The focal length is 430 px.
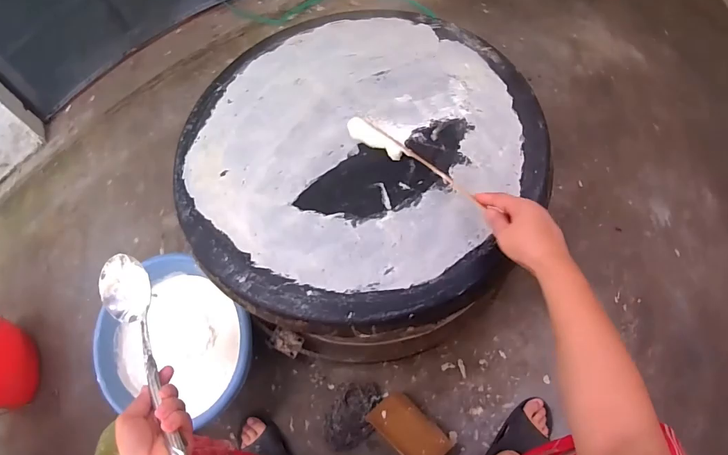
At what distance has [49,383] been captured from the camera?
805 mm

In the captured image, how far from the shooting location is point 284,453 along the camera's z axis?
0.696 metres

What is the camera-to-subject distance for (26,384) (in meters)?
0.764

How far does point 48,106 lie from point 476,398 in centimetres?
145.8

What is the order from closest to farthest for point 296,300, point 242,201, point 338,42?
1. point 296,300
2. point 242,201
3. point 338,42

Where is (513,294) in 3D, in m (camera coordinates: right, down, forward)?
(0.303, 0.131, 0.818)

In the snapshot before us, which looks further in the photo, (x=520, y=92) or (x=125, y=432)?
(x=520, y=92)

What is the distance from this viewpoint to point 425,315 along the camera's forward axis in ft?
1.737

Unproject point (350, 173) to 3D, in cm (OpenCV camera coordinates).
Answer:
(-1.8, -7.5, 59.8)

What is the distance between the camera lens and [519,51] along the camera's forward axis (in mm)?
1092

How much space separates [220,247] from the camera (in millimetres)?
581

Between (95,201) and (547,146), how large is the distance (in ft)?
3.587

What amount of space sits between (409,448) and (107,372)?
58.9 centimetres

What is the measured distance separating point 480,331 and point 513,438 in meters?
0.216

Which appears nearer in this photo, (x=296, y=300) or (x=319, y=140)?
(x=296, y=300)

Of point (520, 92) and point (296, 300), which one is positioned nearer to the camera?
point (296, 300)

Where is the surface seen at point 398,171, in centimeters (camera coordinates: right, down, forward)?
(4.8, -7.7, 58.7)

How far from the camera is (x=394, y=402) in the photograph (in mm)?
690

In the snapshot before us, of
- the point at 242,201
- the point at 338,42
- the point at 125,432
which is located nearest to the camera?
the point at 125,432

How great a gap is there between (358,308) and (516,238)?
211mm

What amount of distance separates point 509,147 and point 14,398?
1.195 m

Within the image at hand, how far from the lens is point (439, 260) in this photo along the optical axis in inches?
21.09

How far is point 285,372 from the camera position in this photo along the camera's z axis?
2.569 feet
